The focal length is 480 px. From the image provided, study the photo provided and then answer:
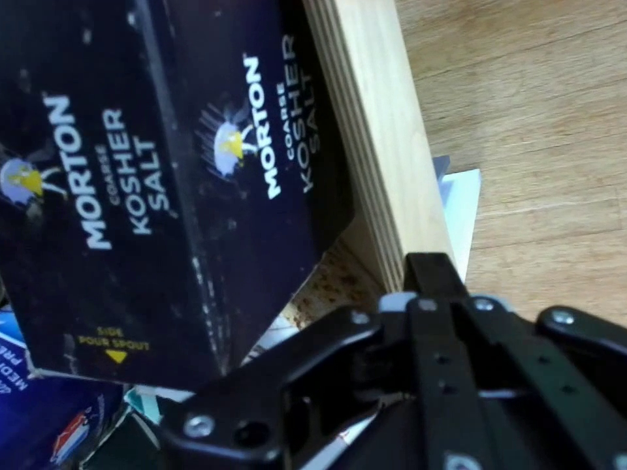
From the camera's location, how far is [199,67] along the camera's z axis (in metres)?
0.12

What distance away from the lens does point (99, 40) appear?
0.11 m

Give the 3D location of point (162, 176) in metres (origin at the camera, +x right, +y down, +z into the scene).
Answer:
(-0.036, -0.014, 0.118)

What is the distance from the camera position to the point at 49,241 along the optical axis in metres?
0.14

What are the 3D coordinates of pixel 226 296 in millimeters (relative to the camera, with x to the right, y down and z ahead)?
(-23, 17, 132)

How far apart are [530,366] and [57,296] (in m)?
0.13

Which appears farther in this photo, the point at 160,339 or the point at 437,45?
the point at 437,45

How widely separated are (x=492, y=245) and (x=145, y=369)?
1487 mm

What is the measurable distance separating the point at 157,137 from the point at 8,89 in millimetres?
41

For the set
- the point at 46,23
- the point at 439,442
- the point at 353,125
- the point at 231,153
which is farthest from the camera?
the point at 353,125

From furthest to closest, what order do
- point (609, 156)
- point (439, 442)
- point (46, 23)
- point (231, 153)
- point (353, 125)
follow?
point (609, 156), point (353, 125), point (231, 153), point (46, 23), point (439, 442)

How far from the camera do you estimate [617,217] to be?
132.5 cm

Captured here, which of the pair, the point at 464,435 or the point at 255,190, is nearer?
the point at 464,435

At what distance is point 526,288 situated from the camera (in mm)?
1510

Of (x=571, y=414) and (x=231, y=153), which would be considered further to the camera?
(x=231, y=153)

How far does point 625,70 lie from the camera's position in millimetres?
1170

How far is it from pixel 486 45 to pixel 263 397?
1.38 meters

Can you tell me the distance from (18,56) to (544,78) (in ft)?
4.52

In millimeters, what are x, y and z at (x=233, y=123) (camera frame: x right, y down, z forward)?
(-22, -31, 135)

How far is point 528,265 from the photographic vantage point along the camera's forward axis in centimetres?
147.9

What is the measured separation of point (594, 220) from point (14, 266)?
1.51 meters

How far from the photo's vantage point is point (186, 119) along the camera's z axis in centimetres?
11.8

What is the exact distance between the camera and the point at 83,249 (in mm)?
133
